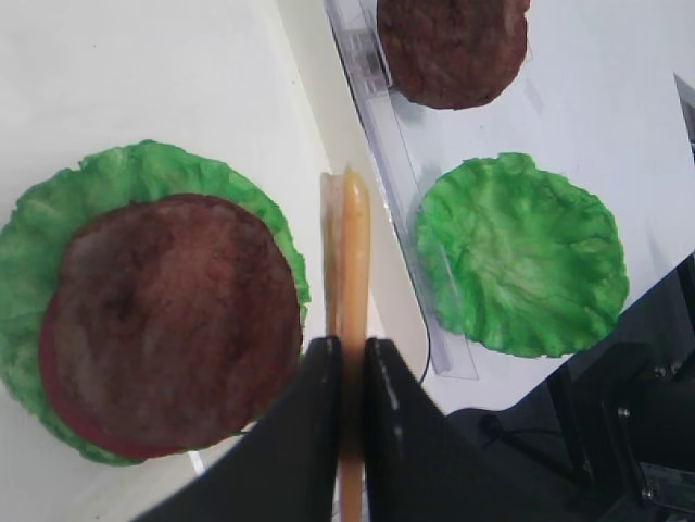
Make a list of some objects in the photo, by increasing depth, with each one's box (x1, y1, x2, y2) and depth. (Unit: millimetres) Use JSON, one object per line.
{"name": "green toy lettuce", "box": [0, 141, 309, 465], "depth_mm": 183}
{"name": "brown toy meat patty", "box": [40, 195, 301, 458], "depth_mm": 184}
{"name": "white tray", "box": [0, 0, 428, 522], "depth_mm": 260}
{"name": "brown toy meat patty", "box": [378, 0, 530, 109], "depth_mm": 276}
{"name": "green toy lettuce", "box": [415, 153, 629, 357], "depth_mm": 288}
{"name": "white tray", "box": [326, 0, 695, 413], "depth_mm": 458}

